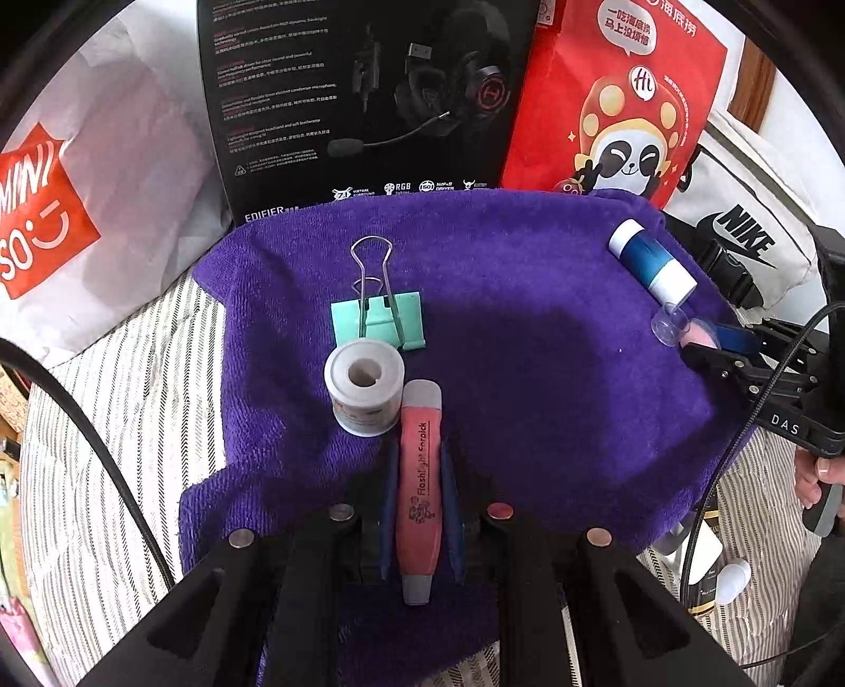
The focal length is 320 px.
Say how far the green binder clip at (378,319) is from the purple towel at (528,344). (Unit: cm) 7.8 cm
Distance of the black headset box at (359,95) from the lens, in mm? 141 mm
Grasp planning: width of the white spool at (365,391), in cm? 2.6 cm
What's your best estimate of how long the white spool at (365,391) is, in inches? 1.6 in
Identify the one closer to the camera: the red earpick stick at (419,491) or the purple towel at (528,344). The red earpick stick
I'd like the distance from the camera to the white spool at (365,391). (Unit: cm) 10.9 cm
